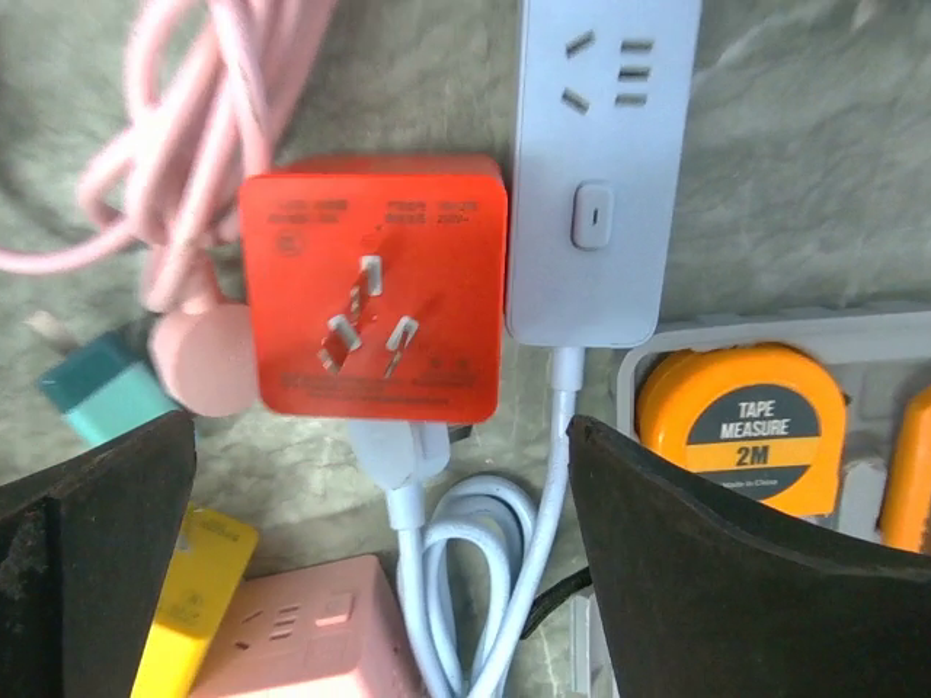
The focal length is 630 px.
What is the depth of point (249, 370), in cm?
19.6
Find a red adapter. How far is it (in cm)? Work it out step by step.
Location: (371, 231)
Endpoints: (248, 289), (502, 289)
Size in pixels = 502 − 248 = 254 px
Actual size ≈ 5.9 cm
Distance = focal length × actual size / size in pixels = 630 × 5.9 / 254 = 14.6 cm
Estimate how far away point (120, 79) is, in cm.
19.5
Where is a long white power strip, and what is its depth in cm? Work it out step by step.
Location: (607, 50)
Endpoints: (513, 166), (676, 176)
Size in pixels = √((676 − 513)² + (176 − 166)²) = 163 px
Actual size ≈ 4.3 cm
Distance = focal length × actual size / size in pixels = 630 × 4.3 / 163 = 16.6 cm
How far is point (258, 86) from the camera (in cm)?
14.5
